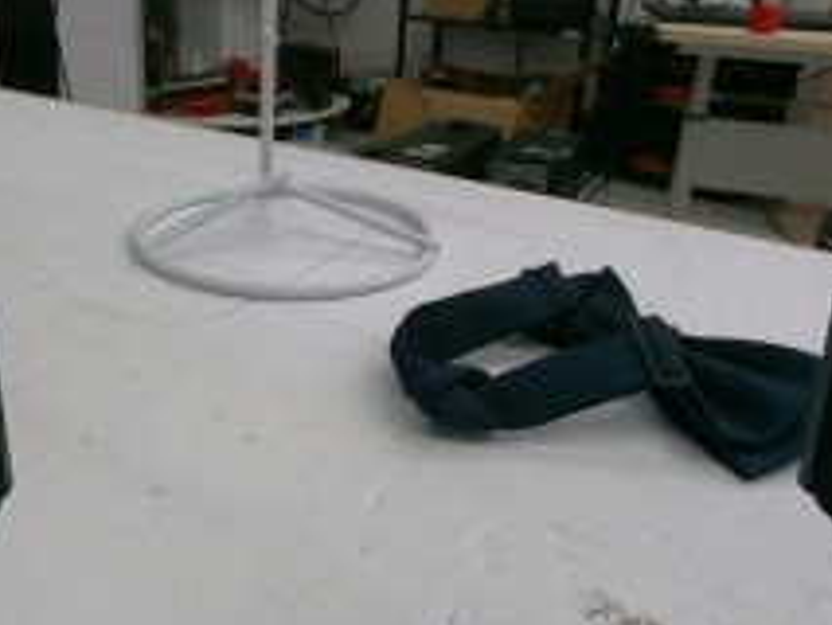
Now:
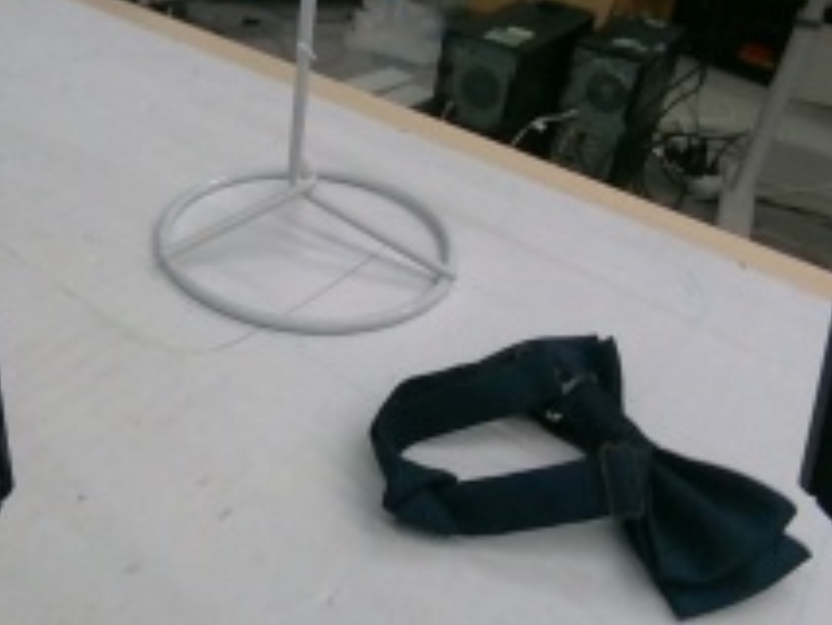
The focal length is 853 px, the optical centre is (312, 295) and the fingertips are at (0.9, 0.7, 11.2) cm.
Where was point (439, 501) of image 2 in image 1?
[475, 396]
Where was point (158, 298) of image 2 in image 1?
[140, 285]
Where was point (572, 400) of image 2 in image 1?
[587, 310]
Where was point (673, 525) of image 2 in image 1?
[717, 396]
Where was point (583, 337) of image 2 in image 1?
[580, 275]
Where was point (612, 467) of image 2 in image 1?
[648, 338]
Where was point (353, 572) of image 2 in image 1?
[398, 474]
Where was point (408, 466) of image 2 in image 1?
[435, 367]
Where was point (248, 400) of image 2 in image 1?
[252, 352]
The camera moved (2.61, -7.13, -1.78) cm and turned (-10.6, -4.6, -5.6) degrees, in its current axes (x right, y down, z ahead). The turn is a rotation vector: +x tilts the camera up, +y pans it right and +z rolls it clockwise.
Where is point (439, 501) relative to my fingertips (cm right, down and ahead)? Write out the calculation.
Match in image 1: (475, 396)
Lens distortion: small
Without the rotation = (475, 396) rotated by (10.6, 4.6, 5.6) degrees = (543, 257)
Shift in y = 257 - 501 = -244 px
Pixels from centre = 257 - 295 = -38 px
Depth = (focal length · move down - pixels from centre · move ahead) / shift = (853 · (-7.13) - (-38) · (-1.78)) / (-244) = (-6081.89 - 67.64) / (-244) = -6149.53 / (-244) = 25.2 cm
Right of the camera = (x - centre x) · depth / focal length = (439 - 312) · 25.2 / 853 = 3.8 cm
Down from the camera = (y - centre y) · depth / focal length = (501 - 295) · 25.2 / 853 = 6.1 cm
Offset = (right, down, depth) - fingertips = (3.8, 6.1, 25.2) - (0.9, 0.7, 11.2) = (2.9, 5.4, 14.0) cm
Is that point where the fingertips would close? no
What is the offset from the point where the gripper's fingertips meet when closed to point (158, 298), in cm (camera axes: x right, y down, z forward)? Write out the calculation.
Match in image 1: (140, 285)
Lens distortion: small
Without the rotation = (140, 285) rotated by (10.6, 4.6, 5.6) degrees = (217, 113)
Shift in y = 113 - 298 = -185 px
Pixels from centre = 113 - 295 = -182 px
Depth = (focal length · move down - pixels from centre · move ahead) / shift = (853 · (-7.13) - (-182) · (-1.78)) / (-185) = (-6081.89 - 323.96) / (-185) = -6405.85 / (-185) = 34.6 cm
Right of the camera = (x - centre x) · depth / focal length = (158 - 312) · 34.6 / 853 = -6.2 cm
Down from the camera = (y - centre y) · depth / focal length = (298 - 295) · 34.6 / 853 = 0.1 cm
Offset = (right, down, depth) - fingertips = (-6.2, 0.1, 34.6) - (0.9, 0.7, 11.2) = (-7.1, -0.6, 23.4) cm
Is that point where the fingertips would close? no
